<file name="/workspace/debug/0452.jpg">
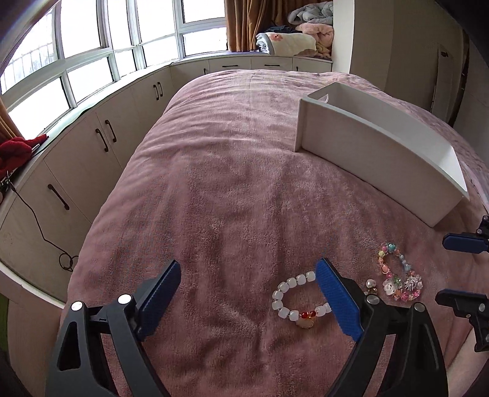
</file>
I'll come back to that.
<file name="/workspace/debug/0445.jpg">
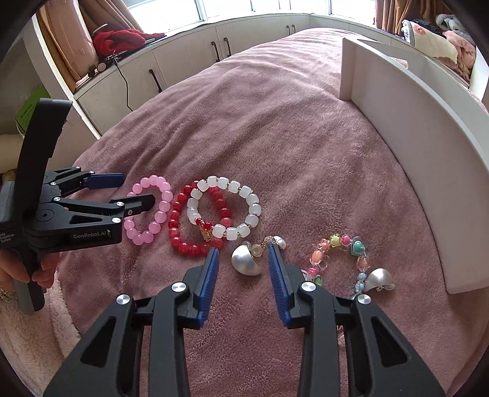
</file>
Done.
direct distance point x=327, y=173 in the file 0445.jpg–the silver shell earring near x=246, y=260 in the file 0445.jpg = 0.10m
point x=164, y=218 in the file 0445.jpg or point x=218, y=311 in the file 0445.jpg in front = point x=218, y=311 in the file 0445.jpg
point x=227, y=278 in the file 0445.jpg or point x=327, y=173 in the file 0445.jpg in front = point x=227, y=278 in the file 0445.jpg
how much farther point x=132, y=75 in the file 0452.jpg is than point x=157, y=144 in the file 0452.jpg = 0.75m
